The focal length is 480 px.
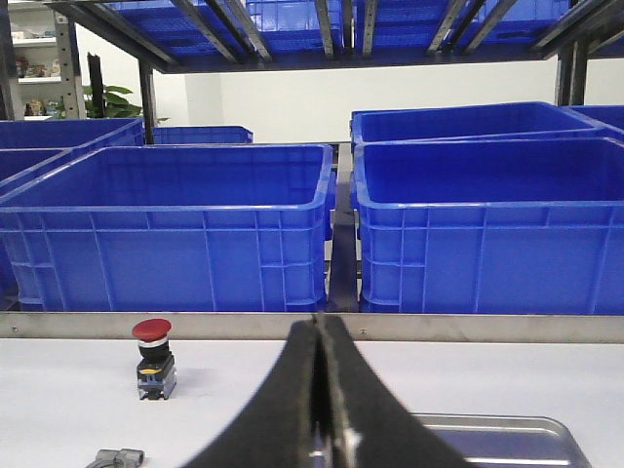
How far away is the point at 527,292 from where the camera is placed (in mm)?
574

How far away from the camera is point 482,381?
0.510 meters

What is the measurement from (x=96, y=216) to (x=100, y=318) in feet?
0.458

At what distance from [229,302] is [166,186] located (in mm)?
346

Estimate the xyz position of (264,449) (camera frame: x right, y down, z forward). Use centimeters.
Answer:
(-0.6, 3.1, 6.5)

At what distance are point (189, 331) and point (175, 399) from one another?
13.4 centimetres

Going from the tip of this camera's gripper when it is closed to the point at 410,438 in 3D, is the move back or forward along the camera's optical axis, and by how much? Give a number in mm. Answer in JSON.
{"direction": "back", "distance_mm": 49}

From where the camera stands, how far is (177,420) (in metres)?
0.464

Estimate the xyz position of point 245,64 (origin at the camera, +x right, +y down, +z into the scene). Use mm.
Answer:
(-300, -742, 2266)

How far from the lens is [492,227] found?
1.781 ft

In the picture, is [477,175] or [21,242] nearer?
[21,242]

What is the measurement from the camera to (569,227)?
0.534 meters

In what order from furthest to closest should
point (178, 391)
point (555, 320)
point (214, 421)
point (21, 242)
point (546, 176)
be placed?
point (546, 176) > point (21, 242) > point (555, 320) > point (178, 391) > point (214, 421)

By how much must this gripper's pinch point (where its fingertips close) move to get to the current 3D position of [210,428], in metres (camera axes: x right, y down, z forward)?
(-0.095, 0.160, 0.334)

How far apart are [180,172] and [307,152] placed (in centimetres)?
23.3

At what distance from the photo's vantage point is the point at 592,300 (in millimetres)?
569

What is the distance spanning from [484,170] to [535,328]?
323 mm

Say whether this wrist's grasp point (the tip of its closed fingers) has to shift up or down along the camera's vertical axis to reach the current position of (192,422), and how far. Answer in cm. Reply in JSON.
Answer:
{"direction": "down", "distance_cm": 15.8}

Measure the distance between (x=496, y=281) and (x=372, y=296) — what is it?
5.78 inches

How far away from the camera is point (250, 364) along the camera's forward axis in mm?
559

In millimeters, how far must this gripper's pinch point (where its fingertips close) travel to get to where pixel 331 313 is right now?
494

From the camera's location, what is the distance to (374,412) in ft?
0.243

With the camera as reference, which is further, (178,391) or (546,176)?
(546,176)

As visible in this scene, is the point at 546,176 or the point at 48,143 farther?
the point at 48,143

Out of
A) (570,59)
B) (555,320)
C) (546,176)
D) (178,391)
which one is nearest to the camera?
(178,391)

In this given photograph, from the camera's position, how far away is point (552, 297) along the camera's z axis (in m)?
0.574

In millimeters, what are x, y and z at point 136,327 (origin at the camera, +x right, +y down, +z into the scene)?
(-176, 107, 495)
